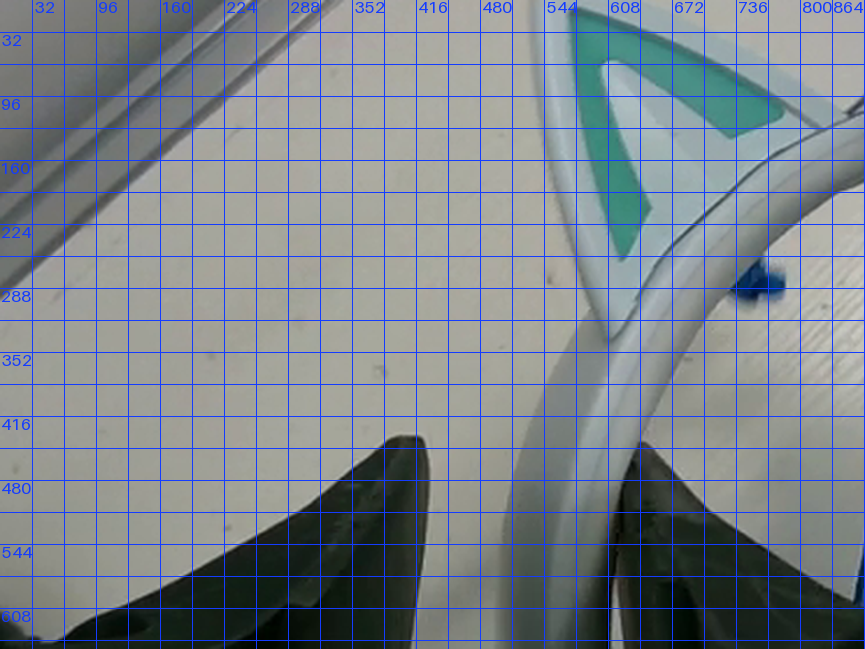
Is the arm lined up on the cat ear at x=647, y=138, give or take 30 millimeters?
No
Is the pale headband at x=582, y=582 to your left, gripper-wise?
No
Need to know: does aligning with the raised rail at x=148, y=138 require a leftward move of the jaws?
Yes
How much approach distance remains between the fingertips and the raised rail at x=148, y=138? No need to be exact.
About 300 millimeters.
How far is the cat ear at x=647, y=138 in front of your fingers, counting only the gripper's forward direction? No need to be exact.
Close to 25 millimeters.
